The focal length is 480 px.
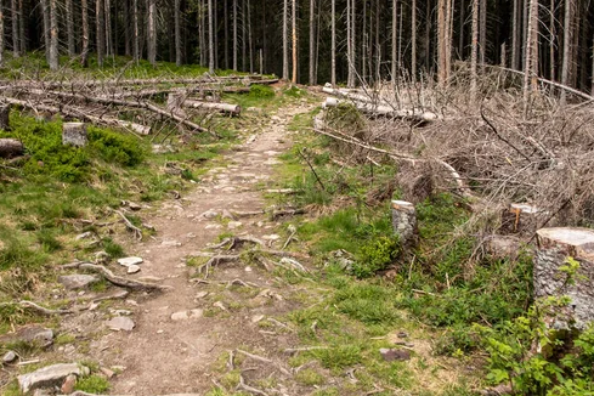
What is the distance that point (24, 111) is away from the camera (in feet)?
39.1

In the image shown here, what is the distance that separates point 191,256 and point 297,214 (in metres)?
2.20

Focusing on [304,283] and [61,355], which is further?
[304,283]

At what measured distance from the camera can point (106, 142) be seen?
1019 cm

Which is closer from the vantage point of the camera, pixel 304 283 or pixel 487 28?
pixel 304 283

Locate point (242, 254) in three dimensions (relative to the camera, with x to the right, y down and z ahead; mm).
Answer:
(-762, 785, 6622)

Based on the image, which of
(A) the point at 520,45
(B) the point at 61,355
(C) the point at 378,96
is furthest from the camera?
(A) the point at 520,45

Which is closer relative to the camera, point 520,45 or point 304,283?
point 304,283

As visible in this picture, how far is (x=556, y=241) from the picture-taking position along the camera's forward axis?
4217 mm

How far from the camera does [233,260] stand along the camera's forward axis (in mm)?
6580

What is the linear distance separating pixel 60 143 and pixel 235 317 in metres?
6.00

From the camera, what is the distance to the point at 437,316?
4.97 metres

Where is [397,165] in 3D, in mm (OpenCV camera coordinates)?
(1854, -594, 8842)

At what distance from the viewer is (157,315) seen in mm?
5209

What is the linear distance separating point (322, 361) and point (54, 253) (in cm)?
395

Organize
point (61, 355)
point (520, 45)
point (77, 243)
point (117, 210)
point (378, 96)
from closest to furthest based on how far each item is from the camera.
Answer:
point (61, 355) < point (77, 243) < point (117, 210) < point (378, 96) < point (520, 45)

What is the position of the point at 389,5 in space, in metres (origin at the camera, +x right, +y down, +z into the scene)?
(7.29, -15.24, 37.83)

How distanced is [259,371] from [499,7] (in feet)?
129

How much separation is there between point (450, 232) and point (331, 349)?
244 centimetres

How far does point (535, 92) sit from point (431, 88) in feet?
10.7

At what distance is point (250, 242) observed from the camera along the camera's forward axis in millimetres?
7177

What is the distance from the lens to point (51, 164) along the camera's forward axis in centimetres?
850

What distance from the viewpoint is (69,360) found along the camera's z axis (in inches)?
168
